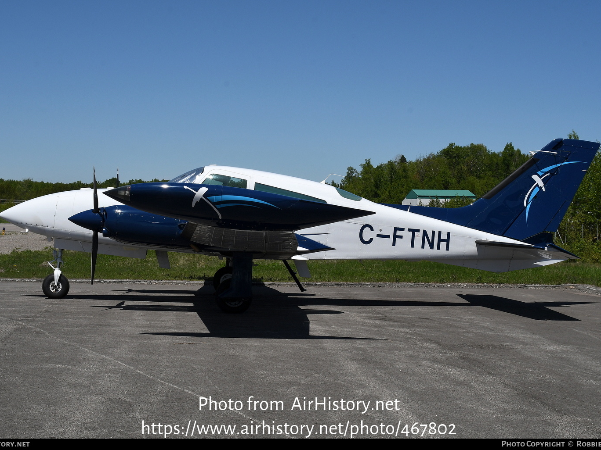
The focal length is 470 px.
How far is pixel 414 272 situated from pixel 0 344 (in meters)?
13.7

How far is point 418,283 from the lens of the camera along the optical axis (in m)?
15.3

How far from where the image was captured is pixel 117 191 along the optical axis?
717 centimetres

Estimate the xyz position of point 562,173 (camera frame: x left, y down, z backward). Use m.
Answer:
(-6.33, -1.24, -11.49)

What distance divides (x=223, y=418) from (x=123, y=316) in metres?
5.16

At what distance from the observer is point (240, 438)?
13.2 feet

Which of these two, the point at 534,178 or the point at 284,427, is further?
the point at 534,178

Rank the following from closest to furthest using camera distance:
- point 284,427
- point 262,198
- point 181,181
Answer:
1. point 284,427
2. point 262,198
3. point 181,181

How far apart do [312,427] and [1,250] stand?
2256 centimetres

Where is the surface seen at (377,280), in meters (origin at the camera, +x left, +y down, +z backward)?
(-2.50, 1.81, -15.49)

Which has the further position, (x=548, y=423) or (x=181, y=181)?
(x=181, y=181)

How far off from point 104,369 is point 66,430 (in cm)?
172

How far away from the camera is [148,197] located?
23.9 ft

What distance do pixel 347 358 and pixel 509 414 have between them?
236cm

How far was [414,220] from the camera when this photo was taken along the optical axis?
1106cm

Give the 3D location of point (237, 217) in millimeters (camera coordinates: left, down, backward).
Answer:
(1027, -118, -7789)

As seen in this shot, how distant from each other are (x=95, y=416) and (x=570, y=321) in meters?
9.45

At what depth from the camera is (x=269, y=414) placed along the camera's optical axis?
4.53 m

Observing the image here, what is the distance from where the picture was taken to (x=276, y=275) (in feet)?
51.8

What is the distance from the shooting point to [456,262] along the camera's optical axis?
1140 cm

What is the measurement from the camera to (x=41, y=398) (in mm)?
4682

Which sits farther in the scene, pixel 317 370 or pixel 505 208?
pixel 505 208

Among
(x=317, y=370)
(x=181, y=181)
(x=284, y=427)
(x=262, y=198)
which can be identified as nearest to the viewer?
(x=284, y=427)
